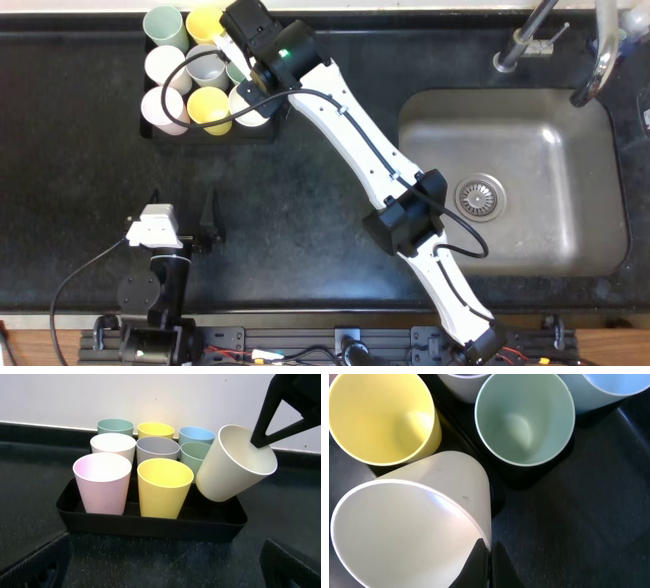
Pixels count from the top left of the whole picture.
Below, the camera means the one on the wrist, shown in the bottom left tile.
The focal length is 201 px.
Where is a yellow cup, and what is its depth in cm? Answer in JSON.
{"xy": [164, 488], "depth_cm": 24.5}
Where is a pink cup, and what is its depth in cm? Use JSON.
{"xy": [103, 482], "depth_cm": 23.9}
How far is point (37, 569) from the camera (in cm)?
6.8
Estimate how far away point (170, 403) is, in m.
0.498
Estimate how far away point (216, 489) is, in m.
0.262
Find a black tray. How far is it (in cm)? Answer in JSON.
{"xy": [147, 525], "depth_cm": 27.1}
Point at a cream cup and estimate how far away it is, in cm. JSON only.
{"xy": [233, 463], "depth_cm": 22.0}
